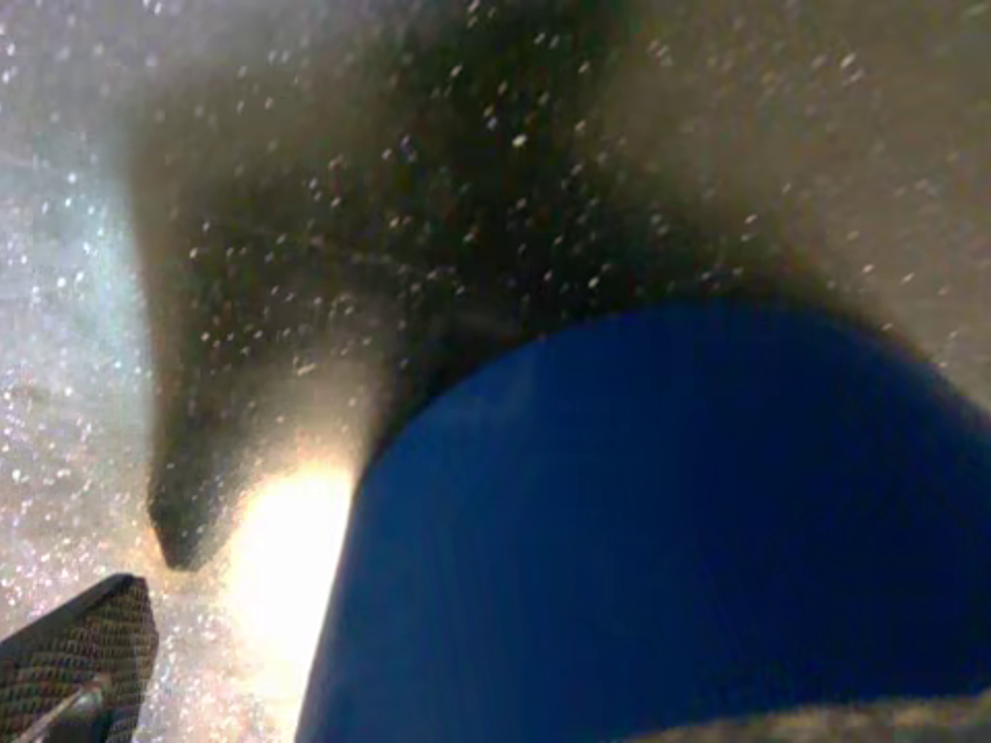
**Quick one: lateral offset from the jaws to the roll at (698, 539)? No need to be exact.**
Roughly 2 cm to the right.

